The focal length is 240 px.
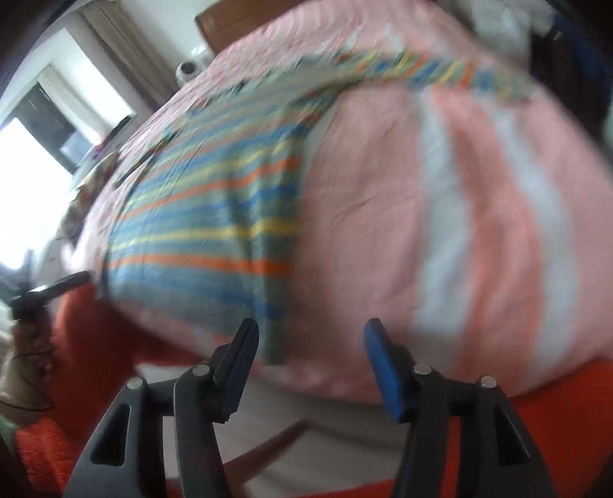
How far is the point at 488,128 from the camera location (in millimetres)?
147

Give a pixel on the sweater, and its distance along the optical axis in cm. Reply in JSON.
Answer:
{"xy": [215, 230], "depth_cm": 19.4}

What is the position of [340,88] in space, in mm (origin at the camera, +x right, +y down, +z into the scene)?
(41, -238, 255)

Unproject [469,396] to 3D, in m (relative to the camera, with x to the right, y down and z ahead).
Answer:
(0.057, 0.048, 0.060)

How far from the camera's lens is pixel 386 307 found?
0.128 metres

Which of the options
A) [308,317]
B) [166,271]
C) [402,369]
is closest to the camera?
[402,369]

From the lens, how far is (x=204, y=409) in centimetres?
5.8

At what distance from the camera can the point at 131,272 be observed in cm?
24.5

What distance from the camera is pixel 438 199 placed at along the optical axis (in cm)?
13.5

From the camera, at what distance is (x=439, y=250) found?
124 mm

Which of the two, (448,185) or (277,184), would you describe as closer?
(448,185)

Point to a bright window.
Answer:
(35, 161)

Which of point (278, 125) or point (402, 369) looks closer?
point (402, 369)

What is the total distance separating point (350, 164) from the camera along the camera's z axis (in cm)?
17.2

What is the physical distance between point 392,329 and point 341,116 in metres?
0.214

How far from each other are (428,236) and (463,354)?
2.86 inches

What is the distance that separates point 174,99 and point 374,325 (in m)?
1.377

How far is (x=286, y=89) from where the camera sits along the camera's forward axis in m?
0.302

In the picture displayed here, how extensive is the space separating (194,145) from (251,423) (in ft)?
2.467
